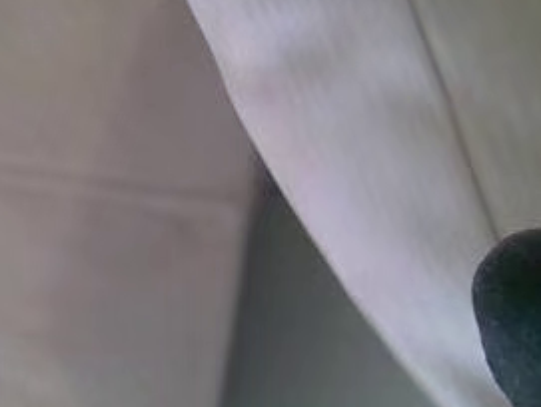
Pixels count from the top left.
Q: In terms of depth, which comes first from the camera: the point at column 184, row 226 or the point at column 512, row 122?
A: point at column 512, row 122
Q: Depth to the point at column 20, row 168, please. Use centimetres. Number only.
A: 32.9
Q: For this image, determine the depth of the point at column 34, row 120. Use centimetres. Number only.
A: 32.5
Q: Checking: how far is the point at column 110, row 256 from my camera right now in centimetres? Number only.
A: 32.6
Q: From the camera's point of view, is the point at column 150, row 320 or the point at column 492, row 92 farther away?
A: point at column 150, row 320
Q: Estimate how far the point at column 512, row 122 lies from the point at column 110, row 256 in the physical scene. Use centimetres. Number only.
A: 21.8
